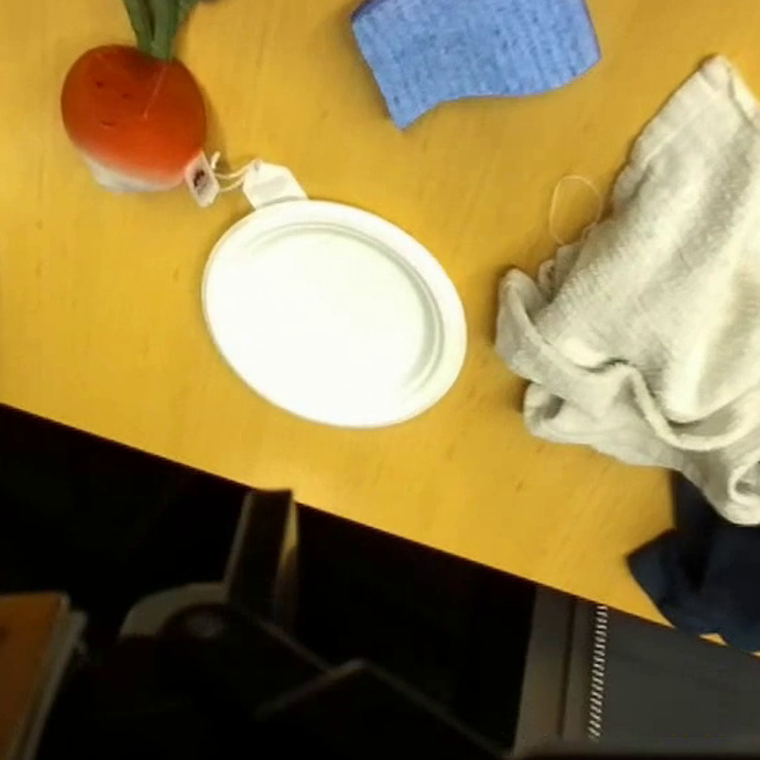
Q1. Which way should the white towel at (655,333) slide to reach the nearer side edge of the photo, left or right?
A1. right

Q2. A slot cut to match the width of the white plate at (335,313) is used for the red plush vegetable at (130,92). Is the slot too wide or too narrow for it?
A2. too wide

